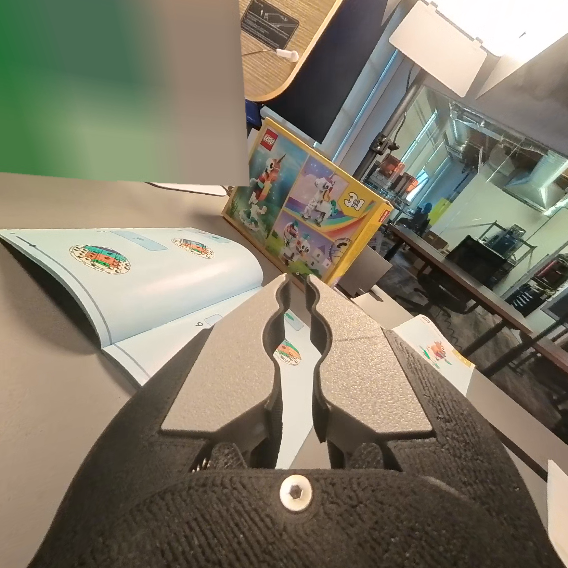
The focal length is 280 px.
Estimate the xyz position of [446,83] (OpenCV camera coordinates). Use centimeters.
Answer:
(30.9, -37.4, 52.6)

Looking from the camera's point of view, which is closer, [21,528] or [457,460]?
[457,460]

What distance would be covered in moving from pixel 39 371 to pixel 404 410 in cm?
16.8

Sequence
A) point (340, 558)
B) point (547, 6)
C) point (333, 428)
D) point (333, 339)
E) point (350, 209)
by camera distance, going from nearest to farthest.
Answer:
point (340, 558)
point (333, 428)
point (333, 339)
point (350, 209)
point (547, 6)

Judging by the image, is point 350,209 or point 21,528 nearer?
point 21,528

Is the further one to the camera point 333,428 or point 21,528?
point 21,528

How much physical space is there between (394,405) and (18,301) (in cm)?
20.5

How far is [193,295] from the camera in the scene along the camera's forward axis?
0.223 m

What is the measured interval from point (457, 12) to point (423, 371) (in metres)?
0.677

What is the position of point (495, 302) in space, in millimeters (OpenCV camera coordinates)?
(1480, 132, 1817)

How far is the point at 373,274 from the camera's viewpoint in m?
0.488

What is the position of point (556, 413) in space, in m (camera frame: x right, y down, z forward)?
(3.035, 1.441, 2.787)

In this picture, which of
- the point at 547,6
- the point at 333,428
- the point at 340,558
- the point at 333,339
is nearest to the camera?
the point at 340,558

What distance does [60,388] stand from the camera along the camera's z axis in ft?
0.454

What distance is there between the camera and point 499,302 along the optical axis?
6.451ft

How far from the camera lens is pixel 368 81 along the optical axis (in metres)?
4.336

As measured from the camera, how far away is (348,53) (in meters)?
1.812

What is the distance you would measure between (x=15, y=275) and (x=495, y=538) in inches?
9.60

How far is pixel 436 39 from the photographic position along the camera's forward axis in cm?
51.4

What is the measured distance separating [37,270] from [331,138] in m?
5.124

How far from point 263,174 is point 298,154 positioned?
0.054m

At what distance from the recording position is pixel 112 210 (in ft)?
0.941

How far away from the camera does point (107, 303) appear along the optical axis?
172mm
